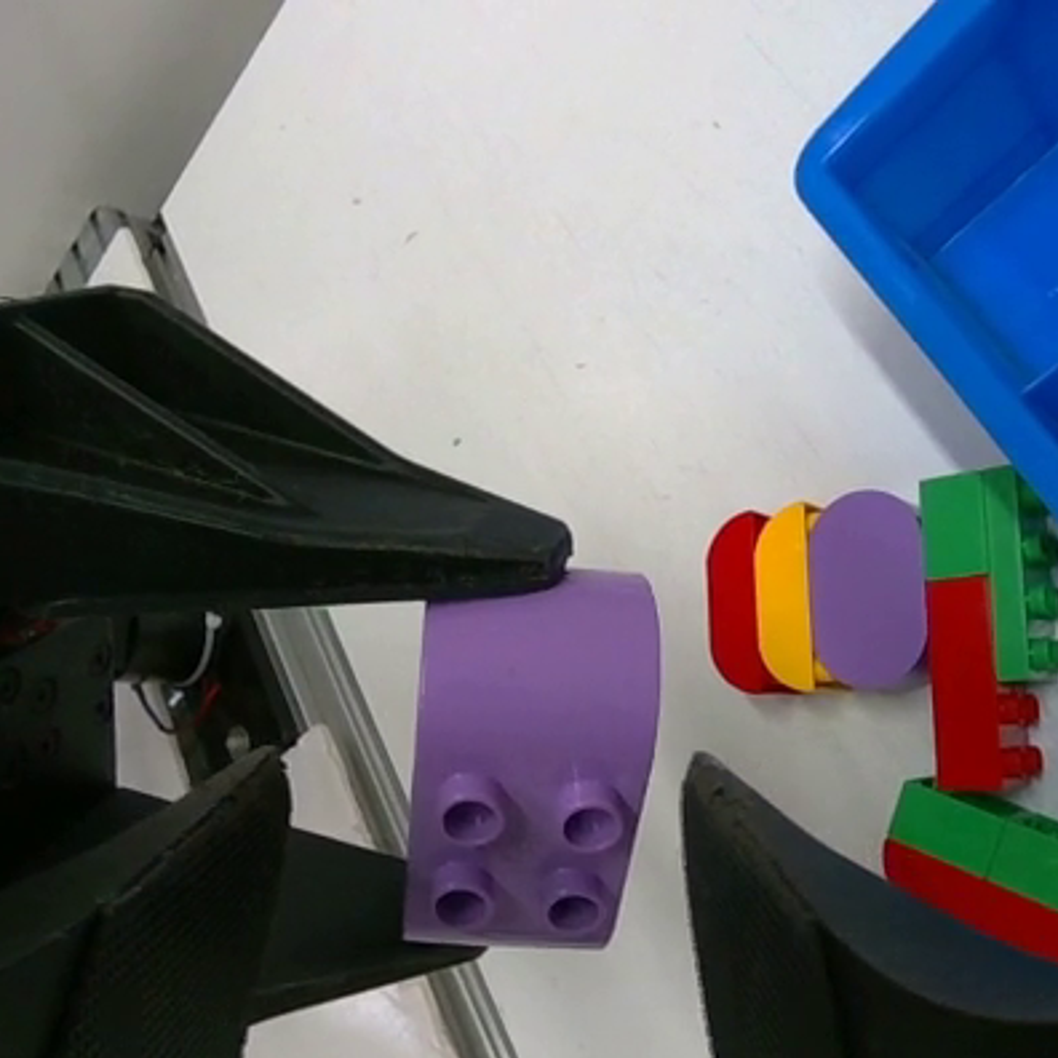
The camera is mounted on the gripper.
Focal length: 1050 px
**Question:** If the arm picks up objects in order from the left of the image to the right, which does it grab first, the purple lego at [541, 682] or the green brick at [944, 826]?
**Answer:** the purple lego

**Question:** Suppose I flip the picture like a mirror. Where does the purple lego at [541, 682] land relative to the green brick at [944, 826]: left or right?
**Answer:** right

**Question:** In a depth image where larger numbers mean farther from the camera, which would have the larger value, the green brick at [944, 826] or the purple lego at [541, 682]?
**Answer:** the green brick

